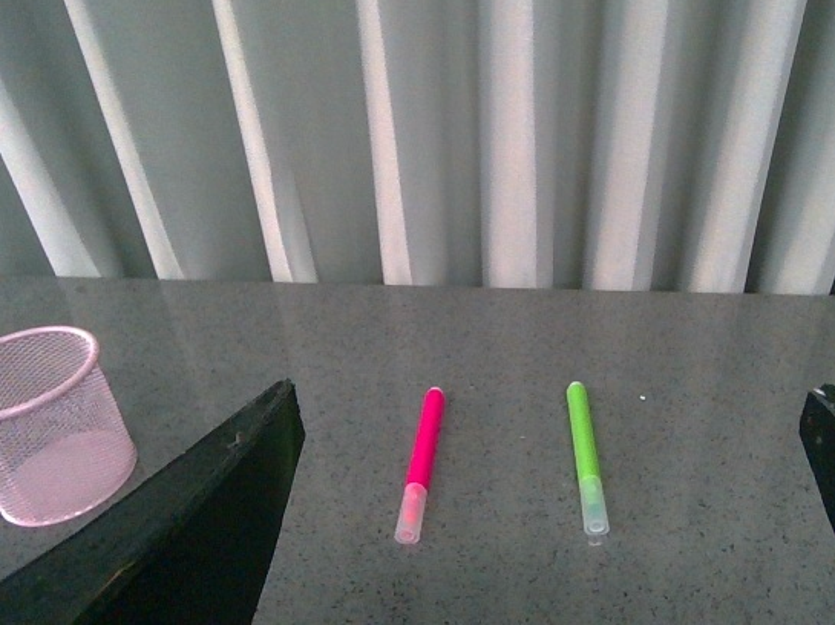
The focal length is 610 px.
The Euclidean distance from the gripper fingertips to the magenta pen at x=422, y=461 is 35.1 centimetres.
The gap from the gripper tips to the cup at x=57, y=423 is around 38.5 centimetres.
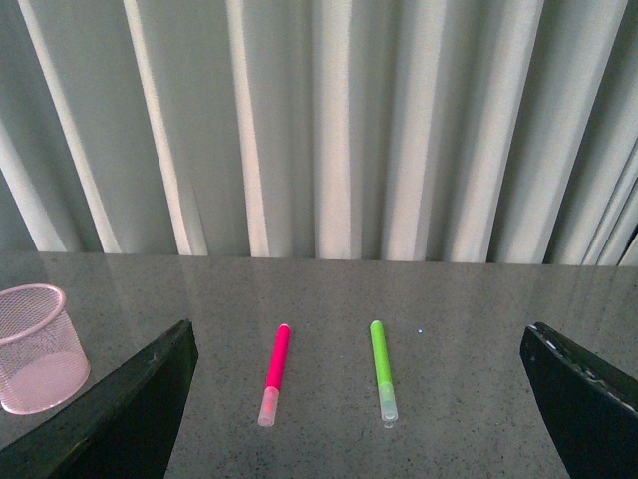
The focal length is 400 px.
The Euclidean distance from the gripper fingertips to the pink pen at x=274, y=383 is 34.1 centimetres.
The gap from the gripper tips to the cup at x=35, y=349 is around 38.5 centimetres.
